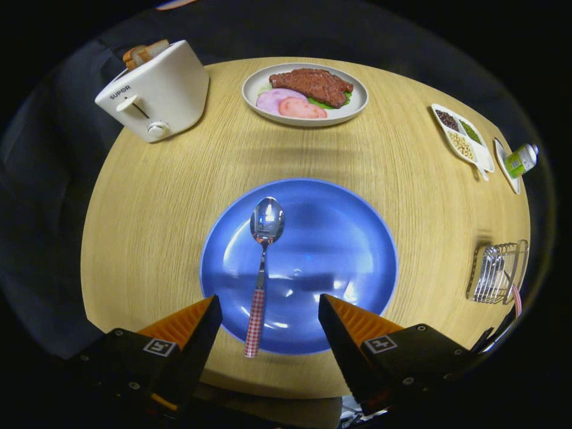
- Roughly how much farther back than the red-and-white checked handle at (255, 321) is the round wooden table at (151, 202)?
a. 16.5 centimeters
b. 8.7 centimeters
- b. 8.7 centimeters
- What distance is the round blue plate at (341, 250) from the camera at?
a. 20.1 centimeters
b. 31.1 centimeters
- a. 20.1 centimeters
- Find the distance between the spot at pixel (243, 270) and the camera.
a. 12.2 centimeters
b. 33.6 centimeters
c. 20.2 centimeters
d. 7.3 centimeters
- c. 20.2 centimeters
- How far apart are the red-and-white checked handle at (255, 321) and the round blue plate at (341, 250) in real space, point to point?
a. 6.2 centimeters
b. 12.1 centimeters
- b. 12.1 centimeters
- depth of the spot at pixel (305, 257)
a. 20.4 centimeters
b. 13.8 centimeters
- a. 20.4 centimeters
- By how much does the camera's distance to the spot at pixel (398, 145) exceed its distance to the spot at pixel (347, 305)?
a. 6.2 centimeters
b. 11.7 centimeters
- b. 11.7 centimeters
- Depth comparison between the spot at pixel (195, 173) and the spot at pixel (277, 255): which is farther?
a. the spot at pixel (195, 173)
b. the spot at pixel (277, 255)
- a. the spot at pixel (195, 173)
